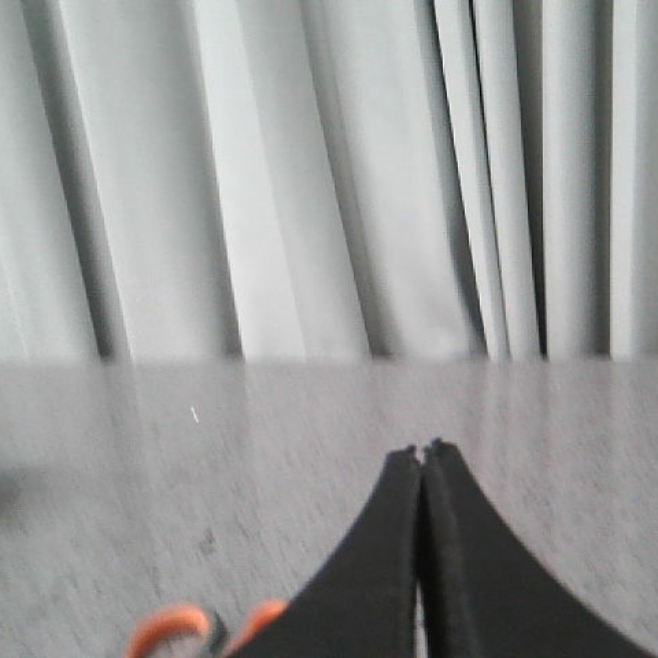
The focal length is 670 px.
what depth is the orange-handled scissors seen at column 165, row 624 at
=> 28.0 cm
